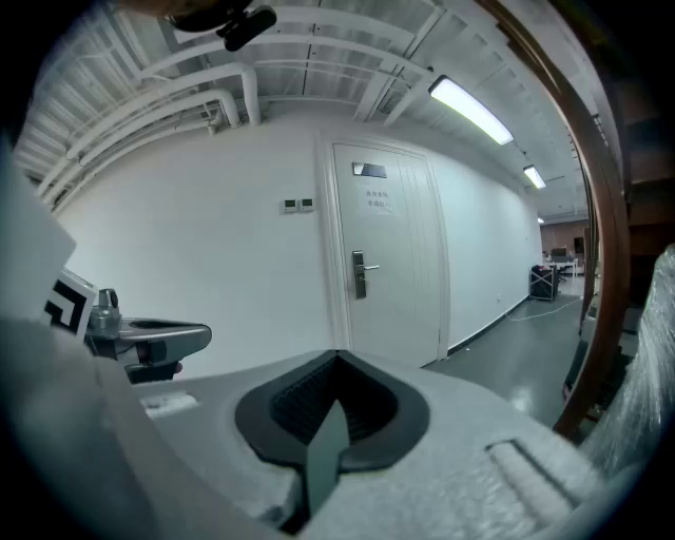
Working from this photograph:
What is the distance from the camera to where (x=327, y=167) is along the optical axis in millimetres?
1001

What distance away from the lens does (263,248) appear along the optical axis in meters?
0.92

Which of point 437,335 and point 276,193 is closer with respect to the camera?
point 276,193

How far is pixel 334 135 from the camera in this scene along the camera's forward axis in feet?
3.31

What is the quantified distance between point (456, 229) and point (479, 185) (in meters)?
0.93

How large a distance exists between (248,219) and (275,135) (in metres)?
0.67

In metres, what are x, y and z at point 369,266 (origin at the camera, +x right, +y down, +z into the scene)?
(0.212, -0.027, 1.107)

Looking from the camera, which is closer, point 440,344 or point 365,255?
point 365,255

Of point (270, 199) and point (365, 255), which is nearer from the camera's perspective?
point (270, 199)

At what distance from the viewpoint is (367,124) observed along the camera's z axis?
1.08m

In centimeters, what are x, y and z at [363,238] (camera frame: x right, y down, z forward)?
(16.6, -21.8, 108.9)

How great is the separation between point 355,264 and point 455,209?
3.976 feet

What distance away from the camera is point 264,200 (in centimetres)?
90.7

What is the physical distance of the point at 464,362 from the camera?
1.20 metres

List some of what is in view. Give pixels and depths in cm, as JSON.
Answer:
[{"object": "white door", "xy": [386, 253], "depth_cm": 113.9}]

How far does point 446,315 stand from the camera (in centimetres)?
130.0

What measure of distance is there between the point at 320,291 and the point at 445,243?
46.11 inches

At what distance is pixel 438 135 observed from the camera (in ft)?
4.28
